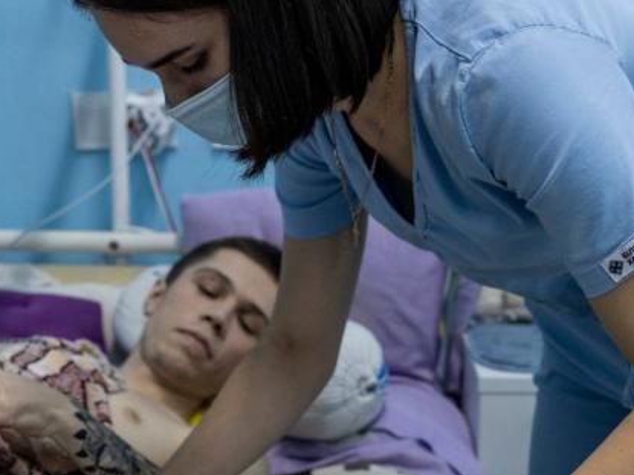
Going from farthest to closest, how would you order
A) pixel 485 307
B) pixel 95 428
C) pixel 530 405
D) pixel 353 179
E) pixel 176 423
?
pixel 485 307 → pixel 530 405 → pixel 176 423 → pixel 95 428 → pixel 353 179

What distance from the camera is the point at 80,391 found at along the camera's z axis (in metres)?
1.55

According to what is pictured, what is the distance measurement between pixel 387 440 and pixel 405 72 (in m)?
1.03

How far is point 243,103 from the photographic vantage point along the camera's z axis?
93 centimetres

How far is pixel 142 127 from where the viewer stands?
2323 millimetres

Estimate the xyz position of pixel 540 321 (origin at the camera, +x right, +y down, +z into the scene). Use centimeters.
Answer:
(26, 10, 129)

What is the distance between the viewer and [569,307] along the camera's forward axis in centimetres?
112

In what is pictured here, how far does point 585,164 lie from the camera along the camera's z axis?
2.77ft

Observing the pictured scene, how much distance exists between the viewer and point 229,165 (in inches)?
94.7

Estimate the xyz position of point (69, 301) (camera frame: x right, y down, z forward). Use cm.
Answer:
(-47, 12, 207)

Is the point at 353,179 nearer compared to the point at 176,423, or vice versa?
the point at 353,179

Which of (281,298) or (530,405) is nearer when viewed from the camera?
(281,298)

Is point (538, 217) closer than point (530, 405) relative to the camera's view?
Yes

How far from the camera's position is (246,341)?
1730mm

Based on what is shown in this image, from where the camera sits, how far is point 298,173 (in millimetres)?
1222

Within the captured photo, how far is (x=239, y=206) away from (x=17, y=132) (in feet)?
1.82

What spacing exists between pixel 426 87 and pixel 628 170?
197 millimetres

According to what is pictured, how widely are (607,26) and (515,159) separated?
0.17 metres

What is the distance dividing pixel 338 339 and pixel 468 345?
2.96 feet

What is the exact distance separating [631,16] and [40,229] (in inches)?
65.4

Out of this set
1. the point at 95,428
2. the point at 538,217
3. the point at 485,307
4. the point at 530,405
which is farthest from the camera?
the point at 485,307

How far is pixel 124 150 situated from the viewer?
2280mm

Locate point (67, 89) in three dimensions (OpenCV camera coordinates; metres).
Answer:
(-0.53, -0.32, 2.35)
